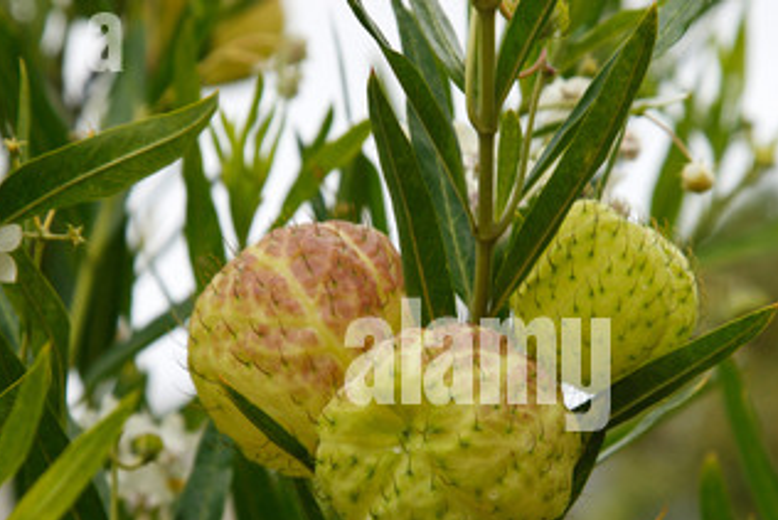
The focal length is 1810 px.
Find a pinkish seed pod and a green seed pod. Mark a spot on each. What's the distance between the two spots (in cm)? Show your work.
Pinkish seed pod: at (289, 329), depth ≈ 40.1 cm
Green seed pod: at (446, 449), depth ≈ 38.5 cm
Difference across the image ≈ 4.4 cm
Depth difference = 40.1 - 38.5 = 1.6 cm
Total distance = sqrt(difference across the image^2 + depth difference^2) = sqrt(4.4^2 + 1.6^2) = 4.7 cm
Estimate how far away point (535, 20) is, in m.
0.414
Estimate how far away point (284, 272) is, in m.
0.406
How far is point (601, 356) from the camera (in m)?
0.418
